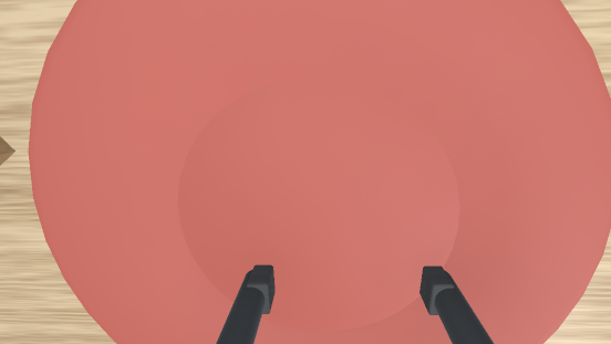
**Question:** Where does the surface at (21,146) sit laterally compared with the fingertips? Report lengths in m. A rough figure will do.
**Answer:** left by 0.16 m

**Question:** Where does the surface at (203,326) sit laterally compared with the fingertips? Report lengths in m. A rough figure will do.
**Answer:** left by 0.08 m

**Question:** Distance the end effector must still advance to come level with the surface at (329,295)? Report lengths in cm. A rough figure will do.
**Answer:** roughly 1 cm

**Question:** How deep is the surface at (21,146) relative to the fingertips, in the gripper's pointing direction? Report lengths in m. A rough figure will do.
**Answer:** roughly 0.02 m

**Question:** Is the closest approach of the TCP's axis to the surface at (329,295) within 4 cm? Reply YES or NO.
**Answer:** YES

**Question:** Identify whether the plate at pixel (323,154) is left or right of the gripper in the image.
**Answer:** left

